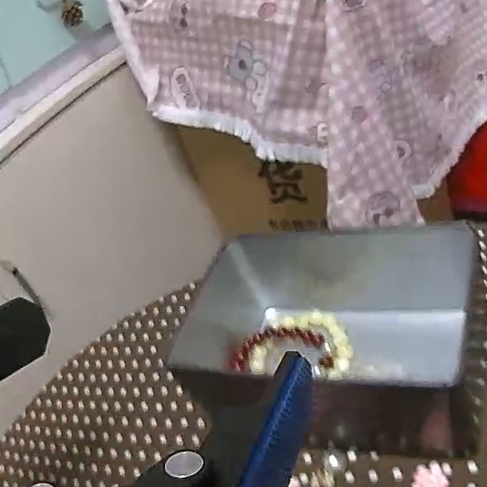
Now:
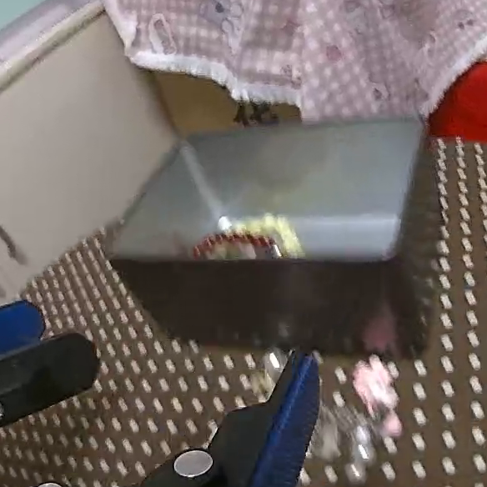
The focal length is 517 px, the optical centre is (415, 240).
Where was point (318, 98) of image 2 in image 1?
[344, 160]
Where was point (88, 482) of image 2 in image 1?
out of view
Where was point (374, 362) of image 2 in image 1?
[432, 466]
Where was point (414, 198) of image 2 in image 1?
[469, 312]
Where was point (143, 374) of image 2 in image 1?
hidden
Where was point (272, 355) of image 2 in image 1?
[330, 456]
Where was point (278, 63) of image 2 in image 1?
[304, 123]
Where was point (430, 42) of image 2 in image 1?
[450, 95]
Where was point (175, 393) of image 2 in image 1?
hidden
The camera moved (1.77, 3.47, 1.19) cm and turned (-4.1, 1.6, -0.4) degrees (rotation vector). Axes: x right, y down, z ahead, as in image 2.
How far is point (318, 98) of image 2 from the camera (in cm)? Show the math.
In image 1: (344, 160)
Lens distortion: too large to triangulate
Depth by eye ≈ 73.3 cm
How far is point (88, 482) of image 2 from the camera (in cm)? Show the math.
In image 1: out of view, so can't triangulate
Depth by eye ≈ 19.6 cm
